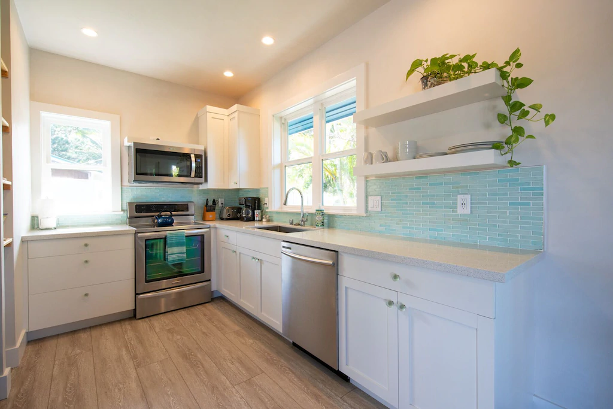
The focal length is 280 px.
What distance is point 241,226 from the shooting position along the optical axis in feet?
9.70

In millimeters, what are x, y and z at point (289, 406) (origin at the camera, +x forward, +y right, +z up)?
(1539, -95, -1120)

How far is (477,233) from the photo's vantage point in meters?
1.63

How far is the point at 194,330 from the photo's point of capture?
2.43 meters

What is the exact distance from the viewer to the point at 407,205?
198 centimetres

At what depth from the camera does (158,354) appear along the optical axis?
6.81 feet

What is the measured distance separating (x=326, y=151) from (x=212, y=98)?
2.11 m

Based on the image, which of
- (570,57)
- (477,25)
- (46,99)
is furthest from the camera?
(46,99)

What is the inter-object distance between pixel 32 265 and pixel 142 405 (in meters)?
1.60

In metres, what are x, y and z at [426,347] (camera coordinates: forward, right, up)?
(1.26, 0.55, -0.65)

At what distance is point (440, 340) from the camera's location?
121 centimetres

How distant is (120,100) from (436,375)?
385 cm

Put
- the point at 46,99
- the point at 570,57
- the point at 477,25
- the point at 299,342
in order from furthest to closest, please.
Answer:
the point at 46,99, the point at 299,342, the point at 477,25, the point at 570,57

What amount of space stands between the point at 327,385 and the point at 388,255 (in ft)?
3.14

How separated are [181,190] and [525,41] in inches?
139

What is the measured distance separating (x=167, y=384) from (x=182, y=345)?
47 centimetres

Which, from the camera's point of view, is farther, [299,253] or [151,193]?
[151,193]

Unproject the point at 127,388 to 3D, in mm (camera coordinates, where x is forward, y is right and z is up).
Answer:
(1699, -1099, -1127)

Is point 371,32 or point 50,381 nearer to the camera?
point 50,381

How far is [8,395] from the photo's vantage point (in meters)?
1.62

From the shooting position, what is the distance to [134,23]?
2.32m

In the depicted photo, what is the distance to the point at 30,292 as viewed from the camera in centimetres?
225
